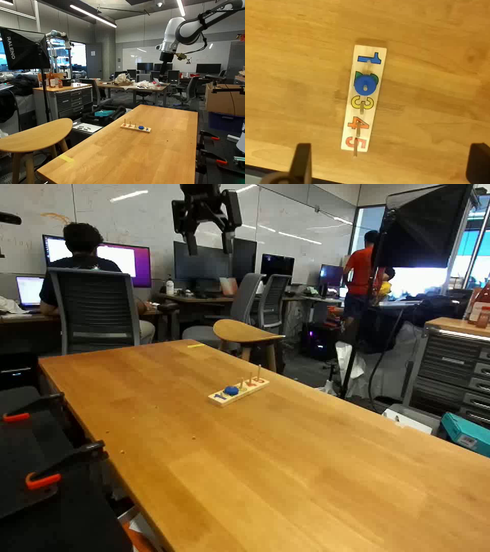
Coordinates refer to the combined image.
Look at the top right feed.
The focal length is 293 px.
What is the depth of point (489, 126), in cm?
55.1
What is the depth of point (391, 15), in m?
0.46
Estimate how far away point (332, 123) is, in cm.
57.2
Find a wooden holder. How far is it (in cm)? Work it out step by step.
Position in the image: (368, 114)
Edge pixels: (347, 98), (377, 102)
Span in the image = √((377 - 347)² + (102 - 98)²) = 30 px
Real span ≈ 5.4 cm
Distance = focal length · real span / span in the image = 293 · 5.4 / 30 = 52.7 cm
